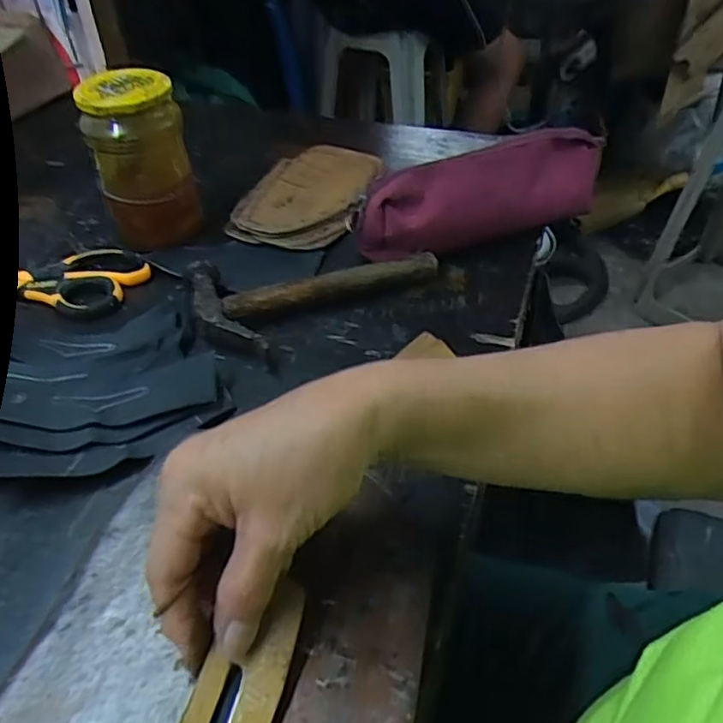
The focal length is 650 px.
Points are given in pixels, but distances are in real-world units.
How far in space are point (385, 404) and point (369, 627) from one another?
0.105 metres

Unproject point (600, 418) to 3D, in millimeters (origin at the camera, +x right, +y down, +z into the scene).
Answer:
(109, 26, 295)

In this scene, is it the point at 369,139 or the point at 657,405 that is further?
the point at 369,139

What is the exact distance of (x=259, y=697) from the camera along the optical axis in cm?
26.5

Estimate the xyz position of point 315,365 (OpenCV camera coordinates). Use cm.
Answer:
(-3.2, 0.3, 45.0)

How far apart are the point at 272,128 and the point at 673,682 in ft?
2.064

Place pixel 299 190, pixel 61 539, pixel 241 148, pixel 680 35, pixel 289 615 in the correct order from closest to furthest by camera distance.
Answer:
pixel 289 615 < pixel 61 539 < pixel 299 190 < pixel 241 148 < pixel 680 35

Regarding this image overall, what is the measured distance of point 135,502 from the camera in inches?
13.77

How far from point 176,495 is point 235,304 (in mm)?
230

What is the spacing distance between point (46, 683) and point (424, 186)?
0.402 metres

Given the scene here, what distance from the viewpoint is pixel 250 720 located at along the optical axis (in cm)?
25.9

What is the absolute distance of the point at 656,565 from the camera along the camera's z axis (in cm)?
56.7

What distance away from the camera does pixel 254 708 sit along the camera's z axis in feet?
0.860

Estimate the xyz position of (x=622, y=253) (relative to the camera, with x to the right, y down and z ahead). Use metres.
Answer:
(0.708, -0.294, 1.751)

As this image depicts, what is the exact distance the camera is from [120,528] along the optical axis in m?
0.337

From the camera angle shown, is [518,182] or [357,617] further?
[518,182]

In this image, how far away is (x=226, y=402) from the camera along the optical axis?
1.369 feet

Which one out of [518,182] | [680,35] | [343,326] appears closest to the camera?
[343,326]

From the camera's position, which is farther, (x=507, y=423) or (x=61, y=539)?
(x=61, y=539)

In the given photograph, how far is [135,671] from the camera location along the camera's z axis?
28.3cm

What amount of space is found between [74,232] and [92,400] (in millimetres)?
265

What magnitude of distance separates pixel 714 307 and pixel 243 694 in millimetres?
1705

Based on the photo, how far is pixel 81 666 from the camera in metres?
0.285
